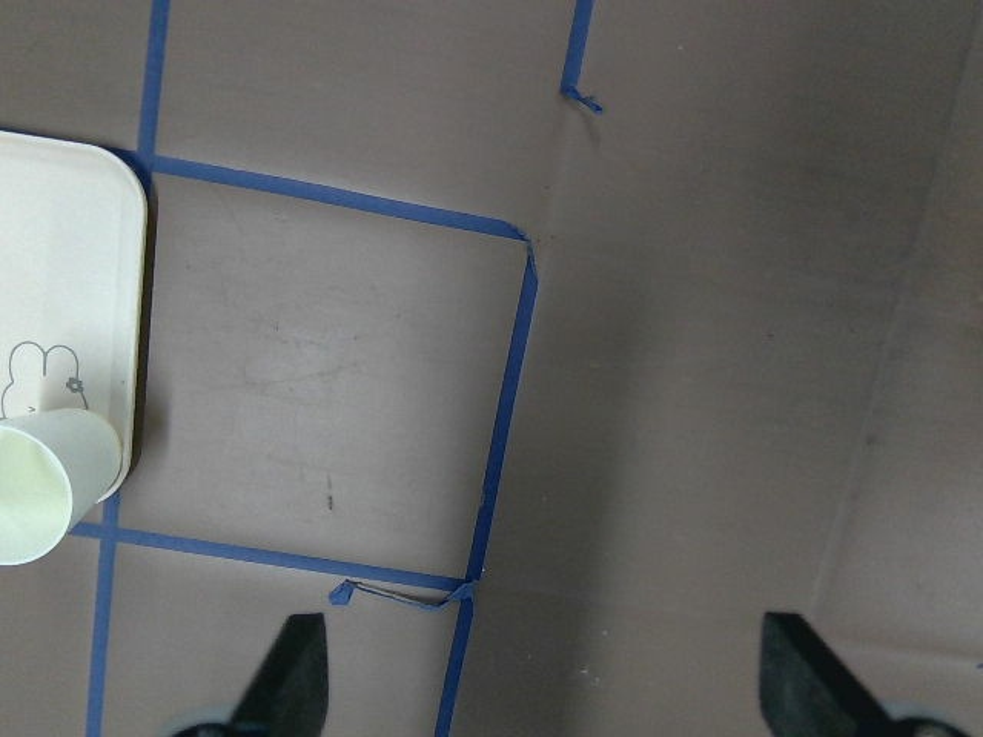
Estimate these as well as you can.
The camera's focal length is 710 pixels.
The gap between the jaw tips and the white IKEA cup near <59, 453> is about 33 centimetres.
